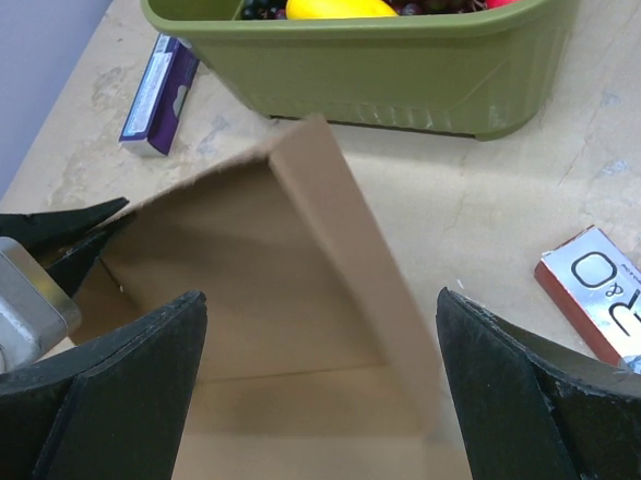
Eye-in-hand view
Input: Which would the camera see as farther away: the spot at <134, 235> or the spot at <494, 210>?
Output: the spot at <494, 210>
Input: Estimate how far from the lens the spot at <586, 4> is. Use m.
Output: approx. 0.419 m
Input: Camera-to-spot at <142, 331> range, in m?
Output: approx. 0.104 m
Input: How far from the camera would you say the spot at <500, 455> is, in m?
Output: approx. 0.094 m
Input: Checking: how far is the spot at <494, 210> from the spot at <60, 50>, in m?
Output: approx. 0.733 m
